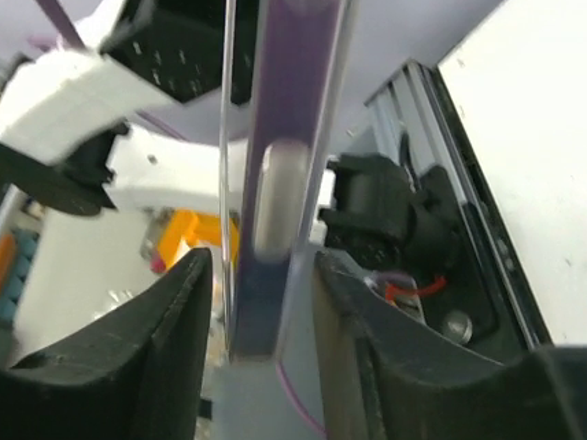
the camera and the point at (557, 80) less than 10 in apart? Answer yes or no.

No

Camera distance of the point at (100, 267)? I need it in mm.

2613 mm from the camera.

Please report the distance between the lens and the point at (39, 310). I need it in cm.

Roughly 230.0 cm from the viewpoint.

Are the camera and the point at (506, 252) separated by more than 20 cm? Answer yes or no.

Yes

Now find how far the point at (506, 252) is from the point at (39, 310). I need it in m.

roughly 2.262 m

